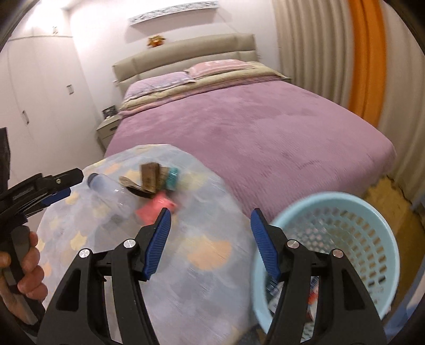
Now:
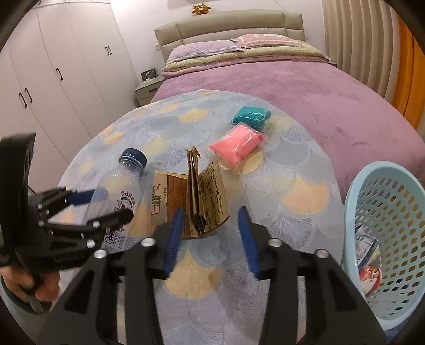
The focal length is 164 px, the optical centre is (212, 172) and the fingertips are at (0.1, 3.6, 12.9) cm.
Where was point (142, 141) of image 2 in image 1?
[93, 203]
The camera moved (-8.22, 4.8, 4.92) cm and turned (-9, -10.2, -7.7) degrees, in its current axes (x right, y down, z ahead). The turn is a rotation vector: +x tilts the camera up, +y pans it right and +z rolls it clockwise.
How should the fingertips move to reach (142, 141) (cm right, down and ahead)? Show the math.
In image 1: (93, 203)
Lens distortion: too large to triangulate
Depth ≈ 28.7 cm
Right of the camera ≈ -13.2 cm
Down from the camera ≈ -6.0 cm
From the fingertips = (right, down, depth) − fingertips = (-13.2, -6.0, 28.7) − (0.1, 3.6, 12.9) = (-13.3, -9.6, 15.8) cm
Would the fingertips close on that exact spot? no
